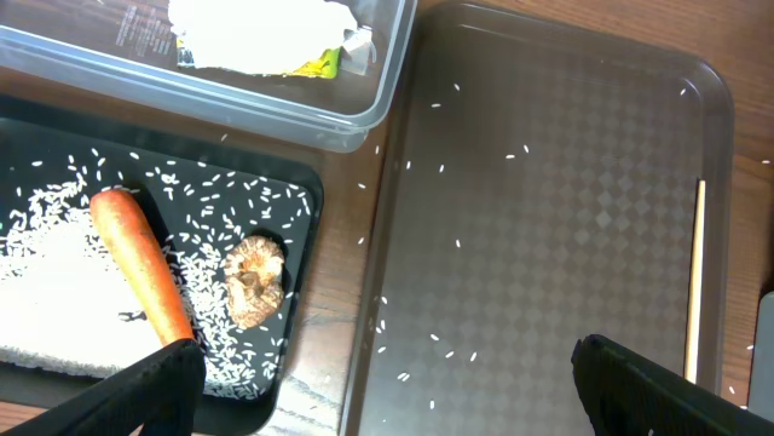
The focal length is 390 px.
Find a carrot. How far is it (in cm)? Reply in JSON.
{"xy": [122, 225], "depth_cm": 26.6}
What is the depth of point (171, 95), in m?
0.268
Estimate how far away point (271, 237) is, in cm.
30.0
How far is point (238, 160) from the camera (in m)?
0.304
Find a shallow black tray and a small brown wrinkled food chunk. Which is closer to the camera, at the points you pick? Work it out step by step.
Shallow black tray: pixel (576, 135), depth ≈ 34.0 cm
Small brown wrinkled food chunk: pixel (254, 259), depth ≈ 28.2 cm
Depths: 28.2 < 34.0
Answer: small brown wrinkled food chunk
